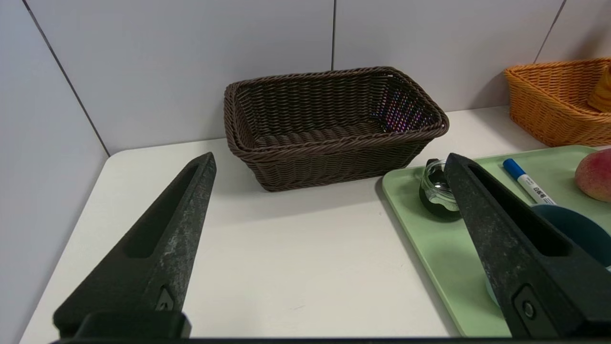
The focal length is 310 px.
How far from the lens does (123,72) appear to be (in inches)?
17.94

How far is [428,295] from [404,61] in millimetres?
384

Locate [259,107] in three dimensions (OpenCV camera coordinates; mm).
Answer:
(-72, -104, 518)

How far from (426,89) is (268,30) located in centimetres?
31.3

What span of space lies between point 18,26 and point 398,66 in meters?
0.54

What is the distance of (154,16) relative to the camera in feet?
1.37

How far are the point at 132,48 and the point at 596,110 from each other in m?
0.84

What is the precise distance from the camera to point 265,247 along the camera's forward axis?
379 mm

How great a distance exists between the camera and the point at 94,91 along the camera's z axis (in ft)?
1.52

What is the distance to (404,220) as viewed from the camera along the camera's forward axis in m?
0.39

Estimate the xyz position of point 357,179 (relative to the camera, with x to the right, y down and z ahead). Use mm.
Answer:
(83, 14, 464)

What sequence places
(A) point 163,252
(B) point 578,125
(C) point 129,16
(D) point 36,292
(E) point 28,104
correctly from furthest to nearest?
(B) point 578,125, (C) point 129,16, (E) point 28,104, (D) point 36,292, (A) point 163,252

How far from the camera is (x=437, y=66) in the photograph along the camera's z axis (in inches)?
21.66

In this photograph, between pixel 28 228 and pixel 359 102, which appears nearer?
pixel 28 228

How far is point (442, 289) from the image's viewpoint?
0.32m

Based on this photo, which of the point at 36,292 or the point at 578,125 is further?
the point at 578,125

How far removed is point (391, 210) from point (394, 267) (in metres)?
0.09

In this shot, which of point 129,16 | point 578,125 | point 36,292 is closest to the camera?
point 36,292

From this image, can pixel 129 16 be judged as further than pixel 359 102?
No

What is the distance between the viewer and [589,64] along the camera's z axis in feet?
1.94

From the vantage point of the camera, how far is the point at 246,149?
36.7 cm

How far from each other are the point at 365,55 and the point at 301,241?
1.070 ft

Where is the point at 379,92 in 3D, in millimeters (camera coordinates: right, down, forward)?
(136, -137, 544)
